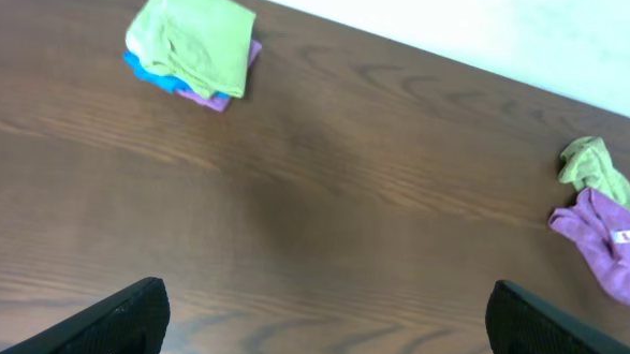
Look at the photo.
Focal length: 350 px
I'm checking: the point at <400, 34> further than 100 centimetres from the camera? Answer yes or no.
no
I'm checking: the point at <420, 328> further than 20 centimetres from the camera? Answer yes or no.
yes
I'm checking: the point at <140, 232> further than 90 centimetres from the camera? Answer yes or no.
no
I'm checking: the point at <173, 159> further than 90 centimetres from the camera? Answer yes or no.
no
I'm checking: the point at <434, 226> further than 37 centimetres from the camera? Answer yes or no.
yes
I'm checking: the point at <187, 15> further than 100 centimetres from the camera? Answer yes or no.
no
